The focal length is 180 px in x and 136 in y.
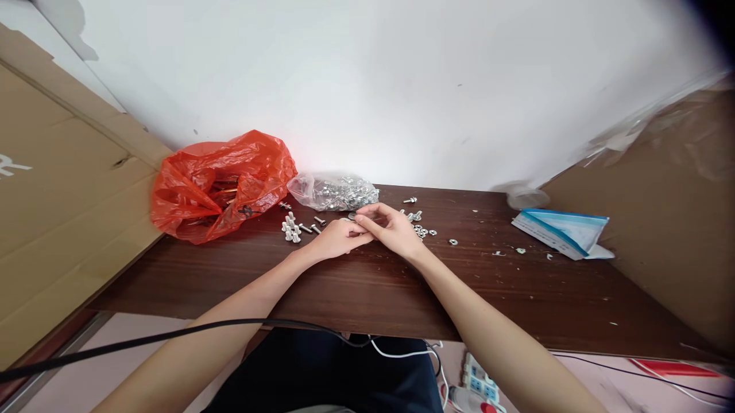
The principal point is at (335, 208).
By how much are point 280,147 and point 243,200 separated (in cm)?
14.1

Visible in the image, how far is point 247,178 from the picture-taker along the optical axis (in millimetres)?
362

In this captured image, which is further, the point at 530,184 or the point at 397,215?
the point at 530,184

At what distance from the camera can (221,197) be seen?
0.40 m

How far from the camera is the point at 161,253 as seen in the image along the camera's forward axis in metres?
0.30

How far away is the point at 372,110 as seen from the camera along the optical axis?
0.40m

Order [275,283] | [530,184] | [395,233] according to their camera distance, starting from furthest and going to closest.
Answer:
[530,184] > [395,233] > [275,283]

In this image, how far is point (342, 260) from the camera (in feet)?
0.99

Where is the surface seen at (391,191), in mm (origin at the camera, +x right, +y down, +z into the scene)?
(141, -58, 467)

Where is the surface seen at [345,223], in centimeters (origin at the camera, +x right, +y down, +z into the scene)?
(1.6, 3.0, 28.2)

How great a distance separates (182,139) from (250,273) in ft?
1.33

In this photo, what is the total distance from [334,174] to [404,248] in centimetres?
28.4

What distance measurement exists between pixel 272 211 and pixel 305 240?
4.32 inches

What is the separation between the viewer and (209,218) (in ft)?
1.18

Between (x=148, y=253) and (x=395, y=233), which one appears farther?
(x=148, y=253)

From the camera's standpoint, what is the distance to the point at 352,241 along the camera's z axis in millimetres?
273

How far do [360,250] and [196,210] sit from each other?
300 mm

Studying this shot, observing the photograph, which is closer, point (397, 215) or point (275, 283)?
point (275, 283)

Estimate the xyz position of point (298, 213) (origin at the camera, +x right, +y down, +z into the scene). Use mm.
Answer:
(-75, 13, 382)

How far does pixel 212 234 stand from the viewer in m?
0.31

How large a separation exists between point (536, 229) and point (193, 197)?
2.142ft

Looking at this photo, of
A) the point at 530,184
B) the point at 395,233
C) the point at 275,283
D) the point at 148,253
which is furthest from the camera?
the point at 530,184

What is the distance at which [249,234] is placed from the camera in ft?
1.09
